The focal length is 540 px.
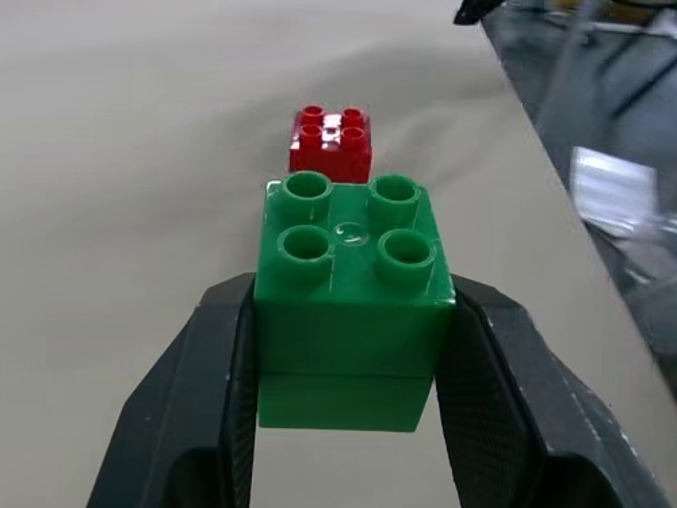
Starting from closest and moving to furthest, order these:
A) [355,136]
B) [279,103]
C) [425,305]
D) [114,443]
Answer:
[114,443], [425,305], [355,136], [279,103]

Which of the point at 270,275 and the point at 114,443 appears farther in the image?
the point at 270,275

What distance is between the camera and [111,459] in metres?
0.059

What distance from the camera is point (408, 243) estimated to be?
8.8cm

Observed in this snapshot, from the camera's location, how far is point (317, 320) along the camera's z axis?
84 mm

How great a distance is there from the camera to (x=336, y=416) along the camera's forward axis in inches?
3.90

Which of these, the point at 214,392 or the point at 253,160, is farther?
the point at 253,160

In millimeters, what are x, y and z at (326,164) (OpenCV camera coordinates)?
(-5, -37, 220)

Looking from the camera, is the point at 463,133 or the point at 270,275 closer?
the point at 270,275

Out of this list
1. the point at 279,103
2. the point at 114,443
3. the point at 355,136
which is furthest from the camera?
the point at 279,103

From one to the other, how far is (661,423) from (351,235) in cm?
13.5

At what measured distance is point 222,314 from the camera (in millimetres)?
78

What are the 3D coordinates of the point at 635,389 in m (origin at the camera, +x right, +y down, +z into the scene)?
(0.097, 0.044, 0.179)

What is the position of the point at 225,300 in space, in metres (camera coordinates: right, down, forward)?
(-0.018, 0.007, 0.082)

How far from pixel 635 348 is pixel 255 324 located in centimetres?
16.1

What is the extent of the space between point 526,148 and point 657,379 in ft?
0.485

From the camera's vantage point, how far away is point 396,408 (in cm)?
9.9

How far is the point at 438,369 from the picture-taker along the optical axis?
0.091m

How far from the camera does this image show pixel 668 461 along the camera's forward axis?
0.518 ft

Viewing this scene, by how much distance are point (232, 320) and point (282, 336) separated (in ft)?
0.040

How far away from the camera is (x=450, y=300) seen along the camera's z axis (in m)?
0.084

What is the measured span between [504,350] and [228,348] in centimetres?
3.6
